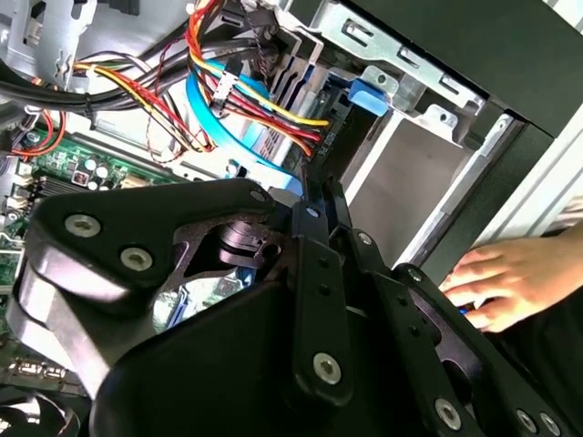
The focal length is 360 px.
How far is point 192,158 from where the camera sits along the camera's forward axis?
30.4cm

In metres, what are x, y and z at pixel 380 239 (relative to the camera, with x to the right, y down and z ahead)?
(0.062, 0.016, 0.247)

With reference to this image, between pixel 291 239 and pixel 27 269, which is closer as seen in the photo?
pixel 27 269

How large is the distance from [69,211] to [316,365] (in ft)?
0.187

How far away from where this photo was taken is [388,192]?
258 mm

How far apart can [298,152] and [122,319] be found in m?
0.117

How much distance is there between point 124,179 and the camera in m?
0.287

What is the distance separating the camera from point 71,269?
0.213 ft

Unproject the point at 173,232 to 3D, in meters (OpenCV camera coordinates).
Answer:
(-0.026, 0.004, 0.081)

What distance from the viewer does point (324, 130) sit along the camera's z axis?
15.6 centimetres

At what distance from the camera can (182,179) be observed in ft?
1.021

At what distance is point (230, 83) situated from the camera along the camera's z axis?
0.137 meters

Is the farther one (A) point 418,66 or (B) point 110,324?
(A) point 418,66

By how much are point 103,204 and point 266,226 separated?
48 mm

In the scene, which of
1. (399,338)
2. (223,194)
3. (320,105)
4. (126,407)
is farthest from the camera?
(320,105)

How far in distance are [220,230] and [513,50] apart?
13.2cm

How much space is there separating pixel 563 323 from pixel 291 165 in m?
0.598

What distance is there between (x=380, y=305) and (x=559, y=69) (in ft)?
0.432

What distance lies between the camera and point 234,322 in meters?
0.075

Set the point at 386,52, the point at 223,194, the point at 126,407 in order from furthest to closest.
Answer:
1. the point at 386,52
2. the point at 223,194
3. the point at 126,407

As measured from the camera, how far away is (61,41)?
0.681 feet

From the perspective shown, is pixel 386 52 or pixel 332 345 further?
pixel 386 52

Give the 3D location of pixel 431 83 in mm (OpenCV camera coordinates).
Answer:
(57, -54, 145)
